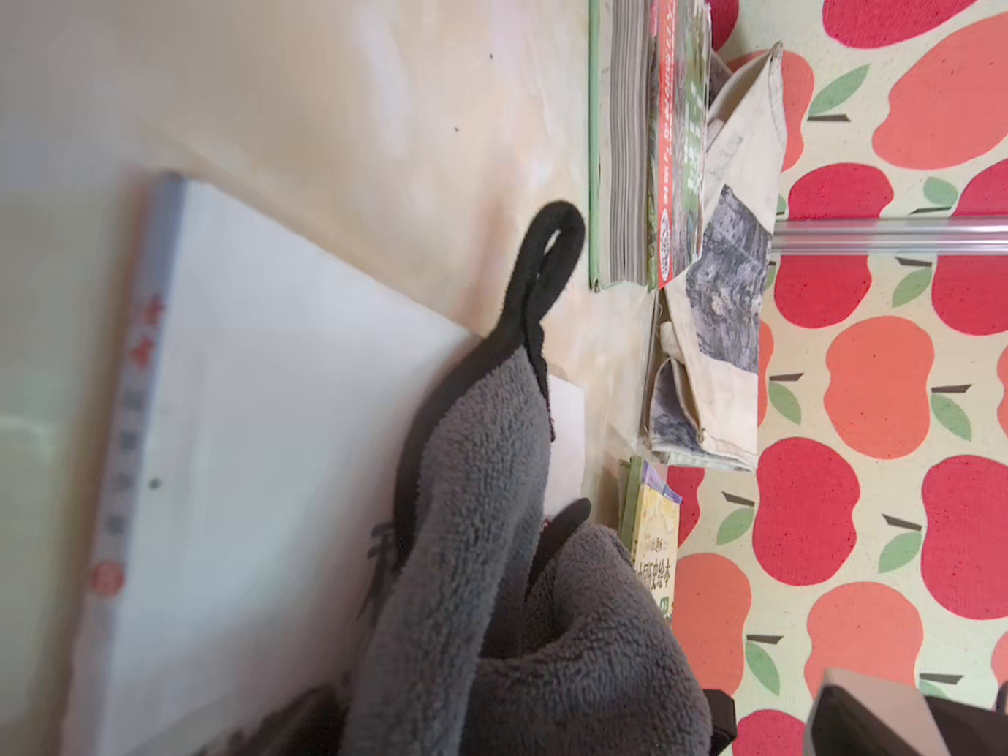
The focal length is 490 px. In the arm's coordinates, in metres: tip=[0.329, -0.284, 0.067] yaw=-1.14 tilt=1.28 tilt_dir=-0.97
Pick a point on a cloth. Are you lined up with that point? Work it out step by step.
Cloth: at (710, 333)
Going straight down, the gripper lands at: (352, 649)
Gap right in the picture: about 0.445 m
Gap up in the picture: about 0.015 m
Picture right, in the arm's axes = (cos(yaw), sin(yaw)) = (cos(-1.14), sin(-1.14)) = (0.418, -0.909)
Picture up, in the arm's axes = (-sin(yaw), cos(yaw)) = (0.909, 0.418)
Move = gap right * picture right + gap up * picture up = 0.445 * (0.418, -0.909) + 0.015 * (0.909, 0.418) = (0.200, -0.398) m
Goal = tip + move = (0.329, -0.284) + (0.200, -0.398) = (0.529, -0.682) m
Distance to move = sqrt(0.200^2 + (-0.398)^2) = 0.445 m
Lined up (within 0.02 m)? 0.445 >= 0.02, so no
